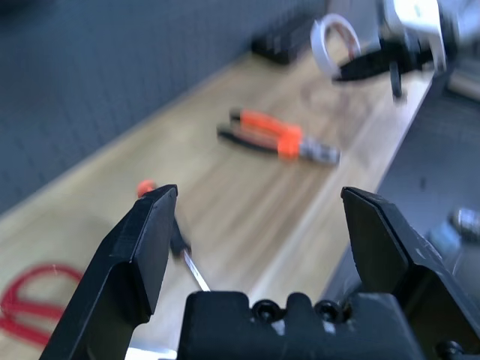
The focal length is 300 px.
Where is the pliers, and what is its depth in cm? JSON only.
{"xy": [256, 130], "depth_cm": 39.5}
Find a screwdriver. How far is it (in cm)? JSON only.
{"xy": [181, 247], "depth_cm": 27.3}
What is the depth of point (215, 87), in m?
0.451
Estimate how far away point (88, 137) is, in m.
0.320
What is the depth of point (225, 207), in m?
0.317
